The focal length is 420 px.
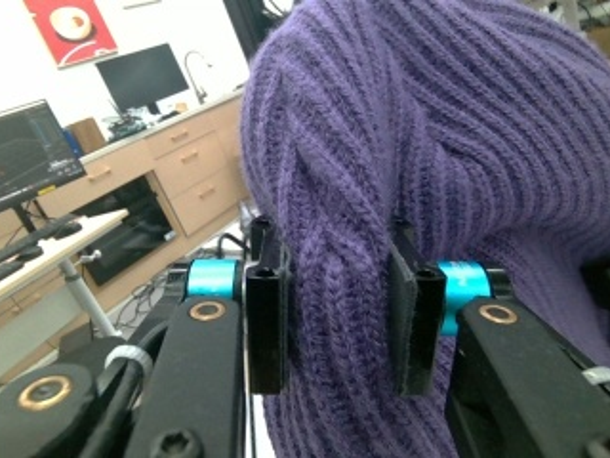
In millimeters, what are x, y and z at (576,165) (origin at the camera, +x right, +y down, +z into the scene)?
(67, -16, 105)

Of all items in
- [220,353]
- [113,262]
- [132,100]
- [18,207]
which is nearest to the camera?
[220,353]

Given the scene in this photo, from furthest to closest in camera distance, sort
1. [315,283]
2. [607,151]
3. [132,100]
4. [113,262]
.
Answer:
[132,100]
[113,262]
[607,151]
[315,283]

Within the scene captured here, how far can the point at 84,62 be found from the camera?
2.868 metres

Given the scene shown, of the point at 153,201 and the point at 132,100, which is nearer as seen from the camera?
the point at 153,201

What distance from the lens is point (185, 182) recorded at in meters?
2.815

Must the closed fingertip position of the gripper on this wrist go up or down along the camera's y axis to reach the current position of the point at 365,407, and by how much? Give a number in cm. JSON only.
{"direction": "down", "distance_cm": 2.8}

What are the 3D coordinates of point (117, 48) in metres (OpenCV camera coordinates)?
(-1.413, -1.354, 3.034)

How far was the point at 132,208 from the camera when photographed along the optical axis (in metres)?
2.584

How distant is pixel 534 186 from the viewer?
103 mm

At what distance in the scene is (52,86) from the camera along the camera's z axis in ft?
8.912

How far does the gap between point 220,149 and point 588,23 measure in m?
2.619

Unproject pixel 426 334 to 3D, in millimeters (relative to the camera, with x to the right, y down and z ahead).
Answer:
(23, 20, 80)

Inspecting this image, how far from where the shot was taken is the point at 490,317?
0.233 feet

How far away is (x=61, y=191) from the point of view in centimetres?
220.2

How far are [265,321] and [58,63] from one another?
3371 mm

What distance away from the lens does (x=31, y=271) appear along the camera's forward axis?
118.3 centimetres

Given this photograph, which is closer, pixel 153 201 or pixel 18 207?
pixel 18 207

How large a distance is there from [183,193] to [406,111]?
284.7cm

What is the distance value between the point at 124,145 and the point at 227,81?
1523mm

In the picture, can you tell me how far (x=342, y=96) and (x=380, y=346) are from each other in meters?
0.052

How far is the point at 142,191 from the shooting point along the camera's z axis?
2.635m

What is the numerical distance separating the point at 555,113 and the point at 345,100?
0.179 feet

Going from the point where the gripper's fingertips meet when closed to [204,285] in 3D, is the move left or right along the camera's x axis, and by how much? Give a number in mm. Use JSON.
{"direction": "left", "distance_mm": 26}

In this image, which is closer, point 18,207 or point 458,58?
point 458,58

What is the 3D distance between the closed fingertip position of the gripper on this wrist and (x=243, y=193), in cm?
313.3

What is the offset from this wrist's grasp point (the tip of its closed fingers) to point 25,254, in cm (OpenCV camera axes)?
(-90.4, 7.5, 117.3)
